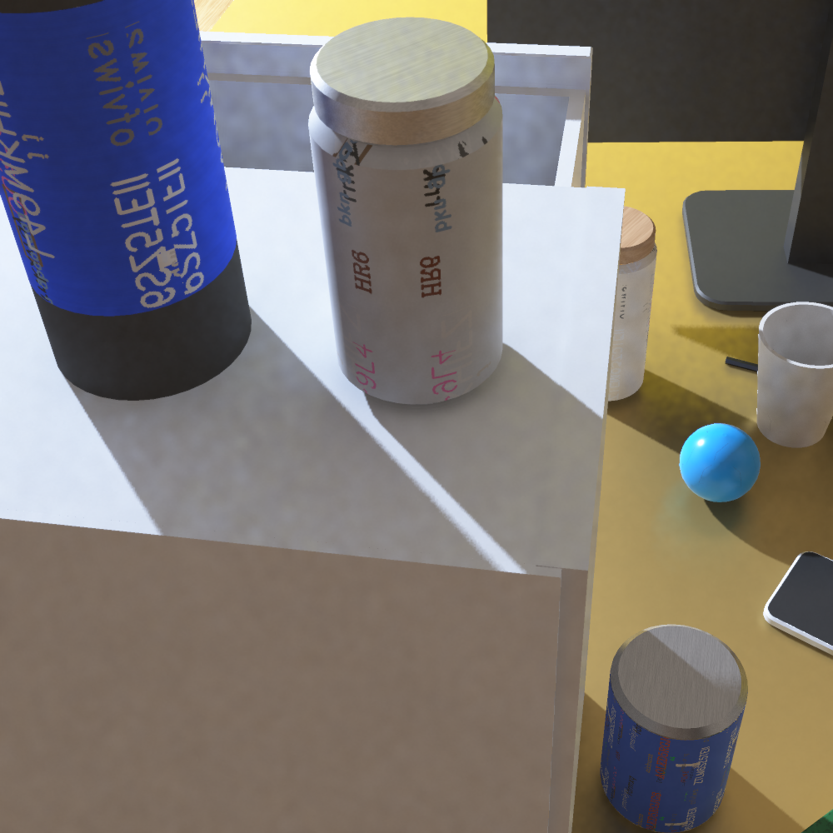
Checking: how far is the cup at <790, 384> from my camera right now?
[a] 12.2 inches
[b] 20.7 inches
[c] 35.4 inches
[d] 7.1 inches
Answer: c
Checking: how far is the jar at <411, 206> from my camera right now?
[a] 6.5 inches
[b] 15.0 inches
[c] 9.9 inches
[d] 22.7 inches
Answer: b
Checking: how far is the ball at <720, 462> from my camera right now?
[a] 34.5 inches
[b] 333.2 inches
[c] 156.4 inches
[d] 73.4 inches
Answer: a
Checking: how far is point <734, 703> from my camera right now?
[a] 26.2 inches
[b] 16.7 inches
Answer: a
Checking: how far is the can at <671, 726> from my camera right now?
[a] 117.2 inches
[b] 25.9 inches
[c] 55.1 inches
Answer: b
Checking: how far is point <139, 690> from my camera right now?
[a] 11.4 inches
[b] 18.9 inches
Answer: b
